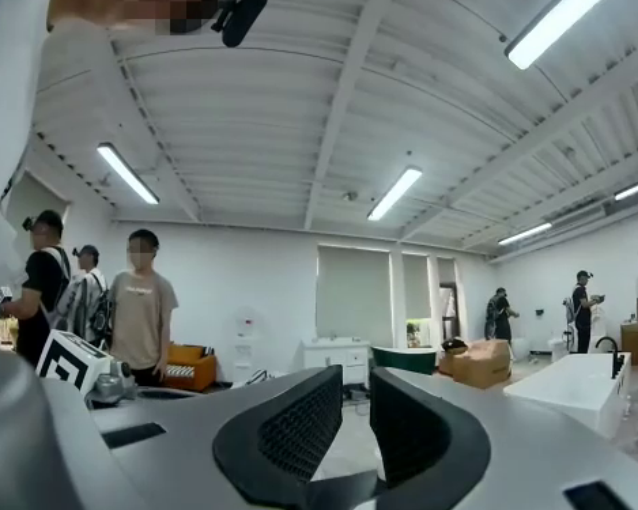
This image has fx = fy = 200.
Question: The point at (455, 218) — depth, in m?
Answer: 3.199 m

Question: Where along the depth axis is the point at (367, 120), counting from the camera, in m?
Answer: 1.698 m

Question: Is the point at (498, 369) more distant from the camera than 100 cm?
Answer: yes

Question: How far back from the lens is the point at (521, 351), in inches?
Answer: 109.4 in

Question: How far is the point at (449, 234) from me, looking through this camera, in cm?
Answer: 388.0 cm

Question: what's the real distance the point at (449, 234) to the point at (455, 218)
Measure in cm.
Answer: 80.6 cm

